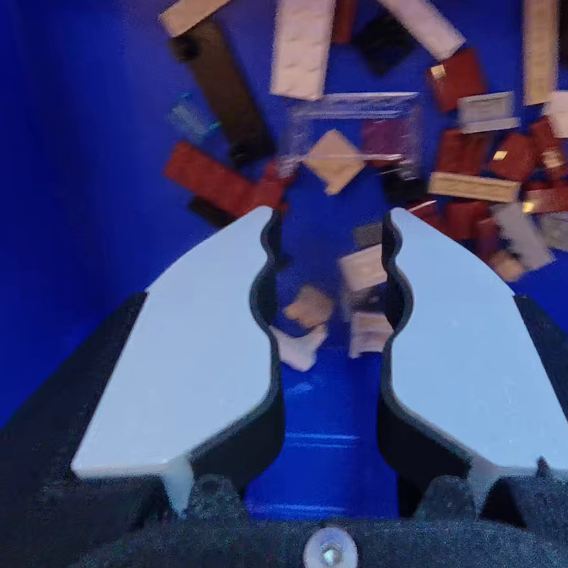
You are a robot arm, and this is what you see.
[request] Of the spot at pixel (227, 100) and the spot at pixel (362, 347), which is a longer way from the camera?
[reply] The spot at pixel (362, 347)
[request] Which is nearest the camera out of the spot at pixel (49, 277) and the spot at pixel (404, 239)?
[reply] The spot at pixel (404, 239)
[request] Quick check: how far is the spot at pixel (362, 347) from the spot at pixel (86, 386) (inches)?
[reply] 5.9in
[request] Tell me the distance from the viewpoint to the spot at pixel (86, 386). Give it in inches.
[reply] 3.1in
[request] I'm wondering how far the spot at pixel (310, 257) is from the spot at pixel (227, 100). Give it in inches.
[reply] 2.8in
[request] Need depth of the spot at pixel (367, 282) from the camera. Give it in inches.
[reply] 7.6in
